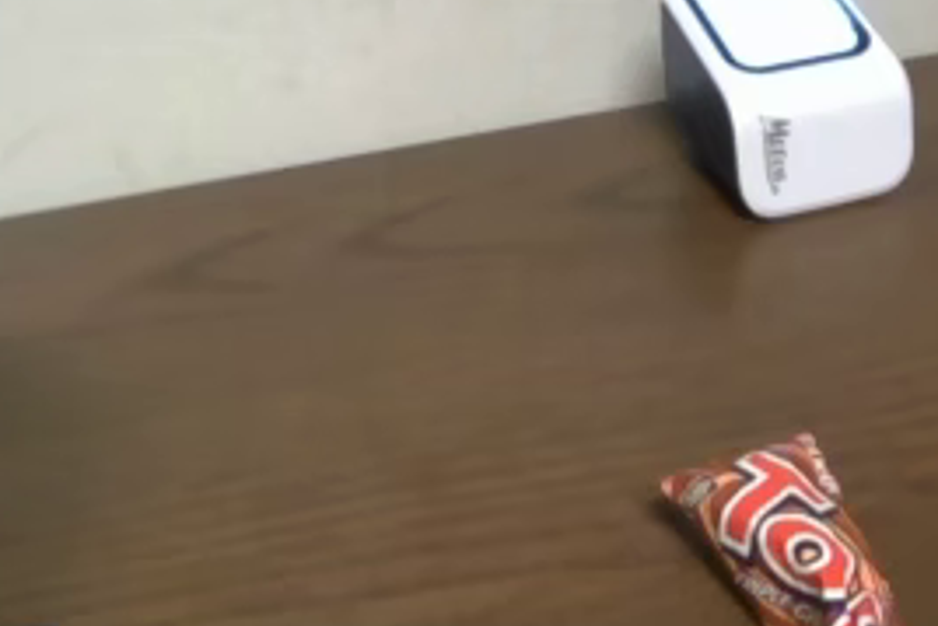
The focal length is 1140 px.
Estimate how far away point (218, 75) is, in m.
0.57
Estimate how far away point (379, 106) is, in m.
0.60
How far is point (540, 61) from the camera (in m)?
0.61
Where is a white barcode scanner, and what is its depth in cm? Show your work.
Location: (785, 78)
Endpoints: (673, 104), (896, 56)
Span in pixels = sqrt((896 - 673)**2 + (104 - 56)**2) = 228 px
Physical span ~ 10.7 cm
Distance from the camera = focal length * physical span / span in pixels = 1140 * 10.7 / 228 = 53.5 cm
